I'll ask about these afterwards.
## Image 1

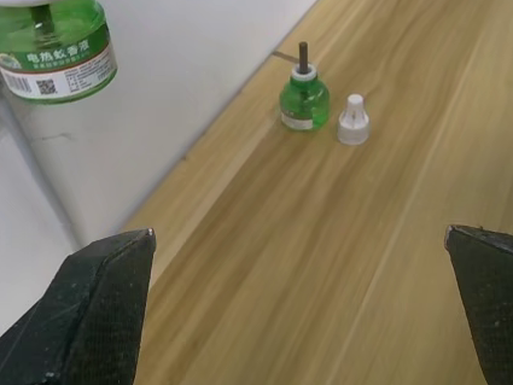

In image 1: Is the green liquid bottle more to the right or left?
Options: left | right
left
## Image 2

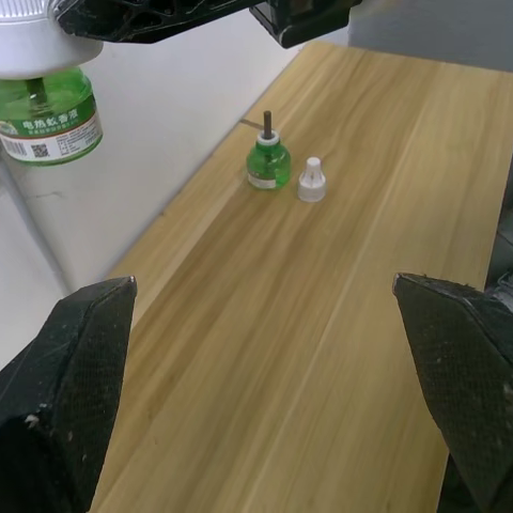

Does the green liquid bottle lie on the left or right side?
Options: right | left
left
